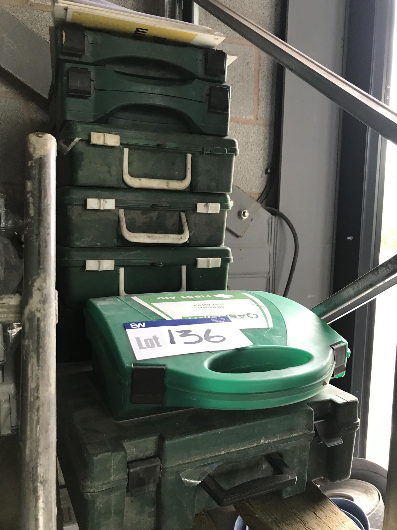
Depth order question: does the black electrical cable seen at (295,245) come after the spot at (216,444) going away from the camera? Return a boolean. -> True
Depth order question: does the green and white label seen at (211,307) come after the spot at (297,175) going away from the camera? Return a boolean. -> False
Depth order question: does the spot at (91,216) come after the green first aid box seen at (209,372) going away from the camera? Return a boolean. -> True
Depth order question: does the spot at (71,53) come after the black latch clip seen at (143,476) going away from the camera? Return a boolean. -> True
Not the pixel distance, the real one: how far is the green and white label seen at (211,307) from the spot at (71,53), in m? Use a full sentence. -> The 3D distance between the green and white label seen at (211,307) and the spot at (71,53) comes to 0.375 metres.
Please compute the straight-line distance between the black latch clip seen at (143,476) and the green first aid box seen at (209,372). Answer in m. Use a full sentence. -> The distance of the black latch clip seen at (143,476) from the green first aid box seen at (209,372) is about 0.119 metres.
